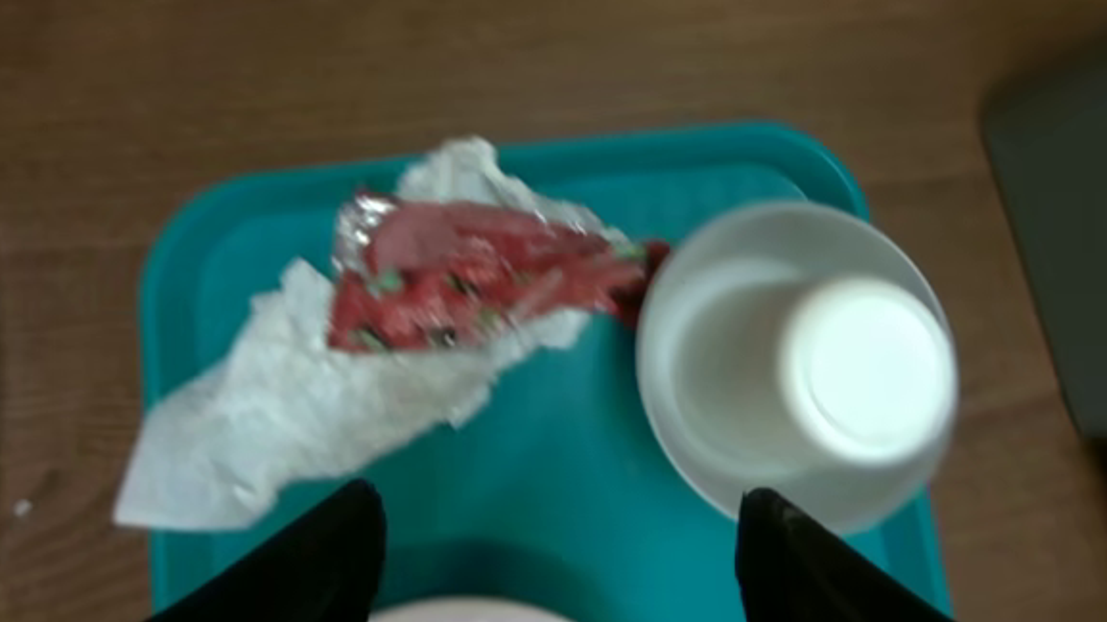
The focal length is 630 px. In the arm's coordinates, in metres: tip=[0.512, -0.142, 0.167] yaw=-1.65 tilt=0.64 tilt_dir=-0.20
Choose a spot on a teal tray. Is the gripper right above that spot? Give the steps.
Teal tray: at (547, 515)
Going straight down, the gripper lands at: (525, 445)
Gap right in the picture ≈ 0.009 m
Gap up in the picture ≈ -0.028 m
Picture right, in the arm's axes = (cos(yaw), sin(yaw)) = (cos(-1.65), sin(-1.65)) = (-0.079, -0.997)
Picture up, in the arm's axes = (-sin(yaw), cos(yaw)) = (0.997, -0.079)
Move = gap right × picture right + gap up × picture up = 0.009 × (-0.079, -0.997) + (-0.028) × (0.997, -0.079) = (-0.029, -0.007) m
New position = tip + move = (0.512, -0.142) + (-0.029, -0.007) = (0.483, -0.149) m
Distance to move = √((-0.029)² + (-0.007)²) = 0.030 m
Lined up (within 0.02 m)? 0.030 ≥ 0.02, so no
